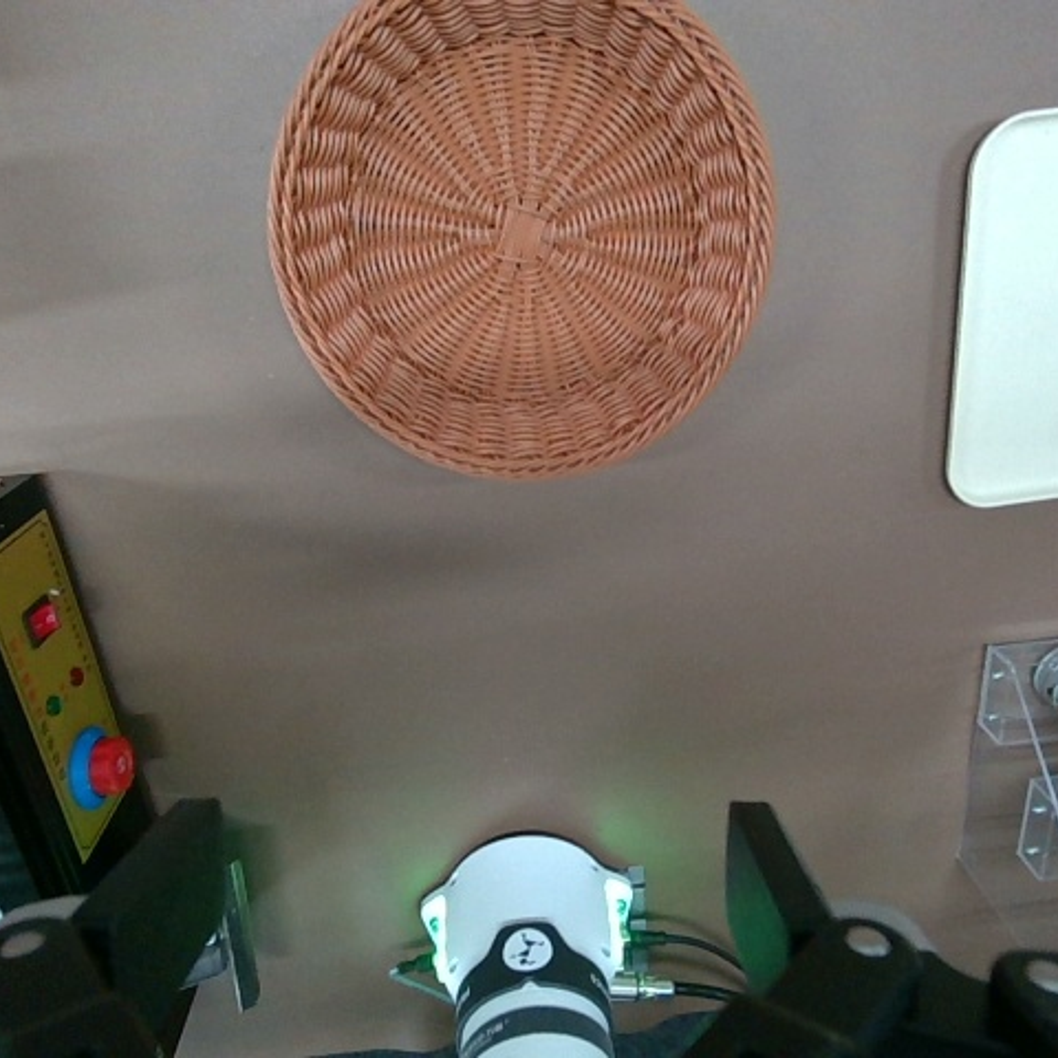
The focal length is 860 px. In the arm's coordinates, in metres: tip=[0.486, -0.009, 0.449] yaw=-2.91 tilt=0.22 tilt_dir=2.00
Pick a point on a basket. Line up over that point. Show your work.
Basket: at (521, 228)
Going straight down, the gripper lands at: (492, 374)
Gap right in the picture ≈ 0.021 m
Gap up in the picture ≈ 0.092 m
Picture right, in the arm's axes = (cos(yaw), sin(yaw)) = (cos(-2.91), sin(-2.91)) = (-0.973, -0.230)
Picture up, in the arm's axes = (-sin(yaw), cos(yaw)) = (0.230, -0.973)
Move = gap right × picture right + gap up × picture up = 0.021 × (-0.973, -0.230) + 0.092 × (0.230, -0.973) = (0.001, -0.094) m
Goal = tip + move = (0.486, -0.009) + (0.001, -0.094) = (0.487, -0.103) m
Length of the move = √(0.001² + (-0.094)²) = 0.094 m
Lined up before the move (within 0.02 m)? 0.094 ≥ 0.02, so no
